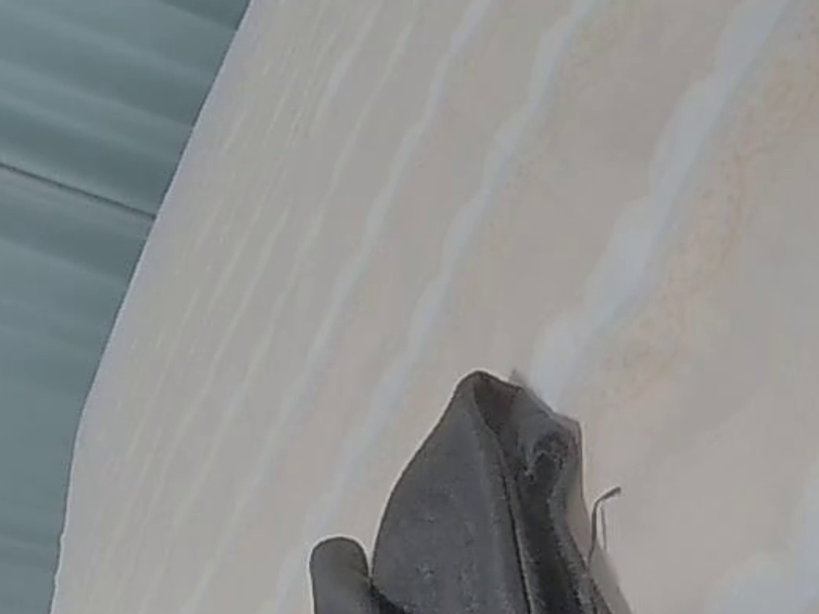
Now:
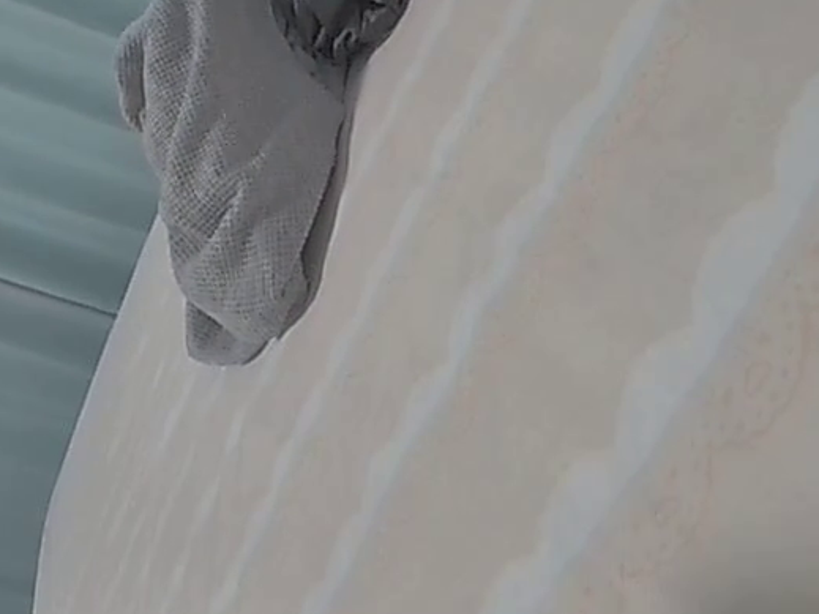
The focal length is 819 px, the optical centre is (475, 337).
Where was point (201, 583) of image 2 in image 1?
[488, 78]
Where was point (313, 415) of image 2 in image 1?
out of view
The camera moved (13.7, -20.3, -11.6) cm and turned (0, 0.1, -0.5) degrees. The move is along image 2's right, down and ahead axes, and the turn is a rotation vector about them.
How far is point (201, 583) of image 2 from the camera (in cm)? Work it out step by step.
Same point in image 1: (488, 78)
Lens distortion: too large to triangulate
Depth by eye ≈ 37.6 cm
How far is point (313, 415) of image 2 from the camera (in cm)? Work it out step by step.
Same point in image 1: out of view, so can't triangulate
Depth by eye ≈ 30.9 cm
